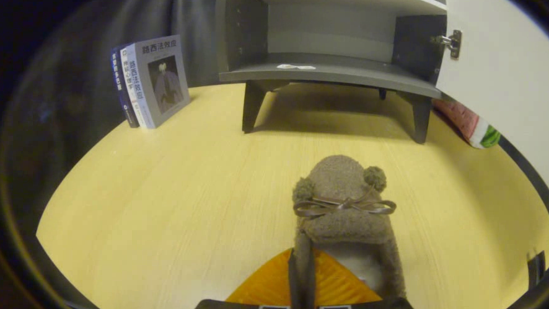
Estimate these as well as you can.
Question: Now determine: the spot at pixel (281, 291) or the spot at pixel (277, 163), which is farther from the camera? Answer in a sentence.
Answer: The spot at pixel (277, 163) is further away.

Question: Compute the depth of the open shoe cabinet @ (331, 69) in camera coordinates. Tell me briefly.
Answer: About 28 centimetres.

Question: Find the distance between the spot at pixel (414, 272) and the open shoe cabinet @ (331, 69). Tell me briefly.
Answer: 33 centimetres

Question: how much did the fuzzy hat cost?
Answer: can't tell, the photo doesn't show what it cost.

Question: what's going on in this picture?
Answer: a fuzzy brown hat with two pom-poms sits on a light wooden table near the gripper, with an open grey cabinet behind it, some books standing on the left and a watermelon-patterned item on the right.

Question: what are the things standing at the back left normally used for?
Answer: they're books, so they're for reading.

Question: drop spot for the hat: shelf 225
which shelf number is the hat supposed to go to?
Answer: it's supposed to go to shelf 225.

